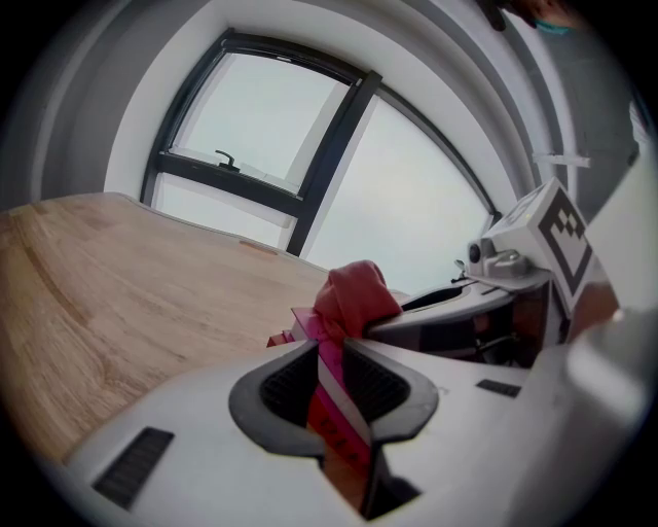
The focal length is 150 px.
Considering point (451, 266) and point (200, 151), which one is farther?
point (451, 266)

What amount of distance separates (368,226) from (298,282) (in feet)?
2.300

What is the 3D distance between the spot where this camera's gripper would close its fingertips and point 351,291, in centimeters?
3.3

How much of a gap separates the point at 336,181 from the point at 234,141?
591mm

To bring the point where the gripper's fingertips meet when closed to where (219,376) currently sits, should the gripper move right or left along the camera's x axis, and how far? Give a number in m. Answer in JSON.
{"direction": "left", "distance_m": 0.061}

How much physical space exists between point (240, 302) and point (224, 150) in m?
0.870

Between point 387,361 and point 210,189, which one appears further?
point 210,189

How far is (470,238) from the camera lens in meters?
1.148

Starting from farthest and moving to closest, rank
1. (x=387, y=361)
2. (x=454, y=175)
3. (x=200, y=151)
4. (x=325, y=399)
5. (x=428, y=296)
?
(x=454, y=175) > (x=200, y=151) > (x=428, y=296) > (x=325, y=399) > (x=387, y=361)

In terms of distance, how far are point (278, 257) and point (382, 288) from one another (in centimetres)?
36.5

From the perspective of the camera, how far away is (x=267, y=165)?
698mm

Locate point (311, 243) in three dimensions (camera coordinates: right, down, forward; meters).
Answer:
(-0.105, -0.111, 0.882)

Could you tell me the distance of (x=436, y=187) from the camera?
91.4 centimetres

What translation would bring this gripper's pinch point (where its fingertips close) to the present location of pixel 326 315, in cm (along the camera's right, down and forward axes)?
(-1.0, -0.9, 1.7)

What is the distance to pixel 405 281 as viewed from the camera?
43.94 inches

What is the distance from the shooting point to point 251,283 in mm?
259

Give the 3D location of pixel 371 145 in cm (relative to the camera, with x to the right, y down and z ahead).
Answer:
(24.4, -67.6, 75.6)

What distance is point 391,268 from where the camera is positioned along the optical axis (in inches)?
41.17

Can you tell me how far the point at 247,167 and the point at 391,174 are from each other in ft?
2.680

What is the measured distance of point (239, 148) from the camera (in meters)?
0.631

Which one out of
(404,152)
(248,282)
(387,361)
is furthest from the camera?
(404,152)

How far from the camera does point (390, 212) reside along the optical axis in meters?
0.910

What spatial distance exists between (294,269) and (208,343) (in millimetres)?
290

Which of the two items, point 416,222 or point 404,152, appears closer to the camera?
point 404,152

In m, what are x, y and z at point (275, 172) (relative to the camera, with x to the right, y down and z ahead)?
(-0.283, -0.471, 0.719)

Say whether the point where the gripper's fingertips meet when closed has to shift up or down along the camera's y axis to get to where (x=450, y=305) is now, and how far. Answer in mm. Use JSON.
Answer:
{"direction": "up", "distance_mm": 25}

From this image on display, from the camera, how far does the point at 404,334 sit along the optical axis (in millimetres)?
90
